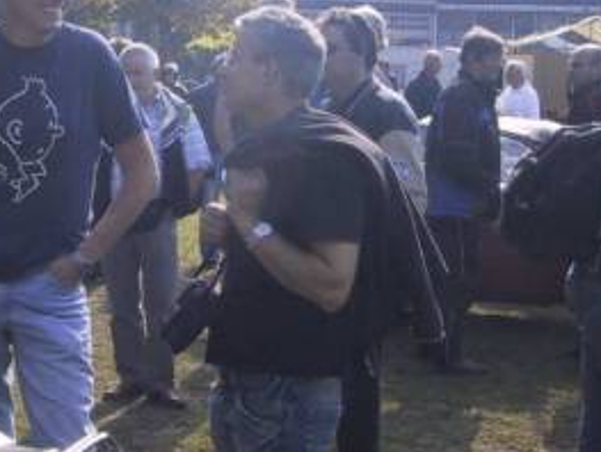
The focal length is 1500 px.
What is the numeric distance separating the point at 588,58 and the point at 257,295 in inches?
222

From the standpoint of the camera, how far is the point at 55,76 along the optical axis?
4.16m

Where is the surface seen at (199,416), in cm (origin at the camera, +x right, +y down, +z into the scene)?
(-50, 95, 747)

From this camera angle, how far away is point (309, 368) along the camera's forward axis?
3569mm

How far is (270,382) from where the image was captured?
3.60m

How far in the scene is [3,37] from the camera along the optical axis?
416cm

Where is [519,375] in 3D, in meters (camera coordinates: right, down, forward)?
(1.26, 0.86, 8.79)

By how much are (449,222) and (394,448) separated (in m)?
1.83

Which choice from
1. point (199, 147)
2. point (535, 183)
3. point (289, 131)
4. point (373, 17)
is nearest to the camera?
point (289, 131)

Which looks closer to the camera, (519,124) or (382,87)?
(382,87)

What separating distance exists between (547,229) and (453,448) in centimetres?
247

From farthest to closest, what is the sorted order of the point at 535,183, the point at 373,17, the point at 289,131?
the point at 373,17, the point at 535,183, the point at 289,131

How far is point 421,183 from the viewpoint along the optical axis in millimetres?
6529

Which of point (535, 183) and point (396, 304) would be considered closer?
point (396, 304)

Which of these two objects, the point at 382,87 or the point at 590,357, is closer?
the point at 590,357

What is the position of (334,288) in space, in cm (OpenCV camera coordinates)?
(8, 14, 347)

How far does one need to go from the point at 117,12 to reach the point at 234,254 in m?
47.8

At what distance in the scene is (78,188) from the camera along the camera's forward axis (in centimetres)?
423

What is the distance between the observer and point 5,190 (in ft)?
13.5

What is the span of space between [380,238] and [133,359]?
4.24m

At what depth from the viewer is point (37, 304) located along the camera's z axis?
414cm

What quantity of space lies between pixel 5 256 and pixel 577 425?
424 cm

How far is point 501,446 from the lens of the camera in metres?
7.21
